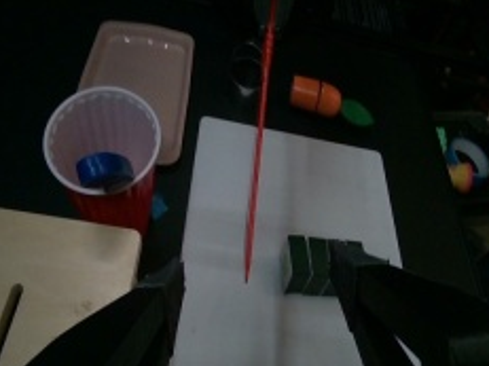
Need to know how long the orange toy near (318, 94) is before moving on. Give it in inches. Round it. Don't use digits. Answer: three inches
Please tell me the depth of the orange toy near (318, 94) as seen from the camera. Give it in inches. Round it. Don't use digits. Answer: eighteen inches
